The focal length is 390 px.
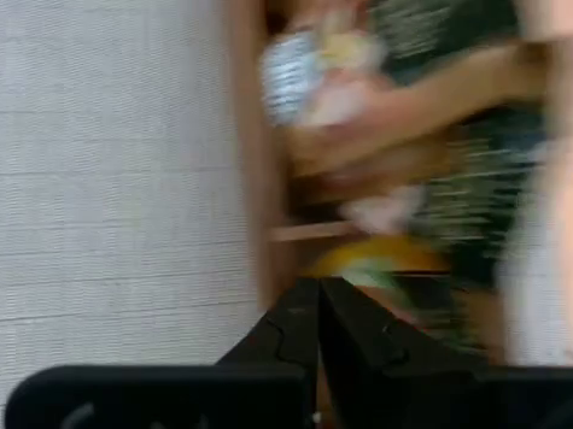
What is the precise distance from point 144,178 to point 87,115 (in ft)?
0.11

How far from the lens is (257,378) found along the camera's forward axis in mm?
34

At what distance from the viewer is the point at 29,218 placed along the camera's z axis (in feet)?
0.48

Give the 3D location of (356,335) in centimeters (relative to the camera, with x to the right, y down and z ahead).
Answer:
(1.3, 2.2, 7.1)

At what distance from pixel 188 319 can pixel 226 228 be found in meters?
0.04

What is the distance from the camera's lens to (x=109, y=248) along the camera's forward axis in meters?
0.15

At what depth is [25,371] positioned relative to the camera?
5.58 inches

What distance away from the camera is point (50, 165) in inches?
5.91

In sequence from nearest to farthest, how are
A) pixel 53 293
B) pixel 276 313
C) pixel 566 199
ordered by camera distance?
pixel 276 313 < pixel 53 293 < pixel 566 199

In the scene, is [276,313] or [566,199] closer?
[276,313]

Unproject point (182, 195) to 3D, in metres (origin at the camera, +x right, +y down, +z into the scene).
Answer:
(-0.042, -0.008, 0.158)

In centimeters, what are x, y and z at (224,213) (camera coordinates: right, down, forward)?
(-2.5, 0.0, 16.0)

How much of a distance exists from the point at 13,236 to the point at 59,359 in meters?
0.05

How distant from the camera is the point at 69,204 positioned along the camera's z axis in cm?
15.0

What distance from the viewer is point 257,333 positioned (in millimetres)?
69

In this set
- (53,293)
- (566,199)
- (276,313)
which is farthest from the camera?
(566,199)

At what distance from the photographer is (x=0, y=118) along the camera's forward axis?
5.85 inches

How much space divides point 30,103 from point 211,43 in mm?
76

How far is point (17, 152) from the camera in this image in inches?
5.84

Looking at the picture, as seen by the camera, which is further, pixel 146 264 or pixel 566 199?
pixel 566 199

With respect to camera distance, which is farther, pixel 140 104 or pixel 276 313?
pixel 140 104

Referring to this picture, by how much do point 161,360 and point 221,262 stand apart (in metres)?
0.04

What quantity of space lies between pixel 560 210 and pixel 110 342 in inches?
8.26
